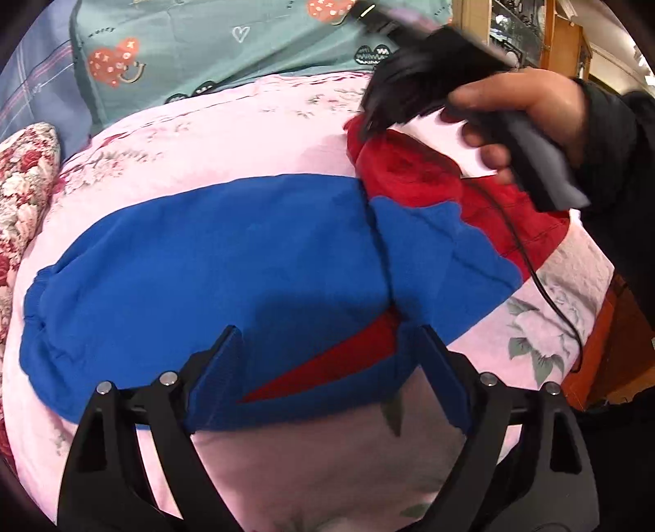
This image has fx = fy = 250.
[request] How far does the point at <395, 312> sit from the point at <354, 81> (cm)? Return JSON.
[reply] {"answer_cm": 66.9}
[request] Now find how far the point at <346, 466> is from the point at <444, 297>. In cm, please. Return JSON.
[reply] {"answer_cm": 11.9}
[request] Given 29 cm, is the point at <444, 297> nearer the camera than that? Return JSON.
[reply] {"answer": true}
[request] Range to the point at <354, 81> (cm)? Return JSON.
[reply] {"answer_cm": 56.0}
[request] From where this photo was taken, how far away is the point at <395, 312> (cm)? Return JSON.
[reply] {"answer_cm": 14.6}
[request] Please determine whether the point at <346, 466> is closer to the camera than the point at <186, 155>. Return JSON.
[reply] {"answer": true}
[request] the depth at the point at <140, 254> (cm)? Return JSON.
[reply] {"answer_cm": 16.5}
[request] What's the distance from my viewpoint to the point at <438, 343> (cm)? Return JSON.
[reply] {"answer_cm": 9.3}
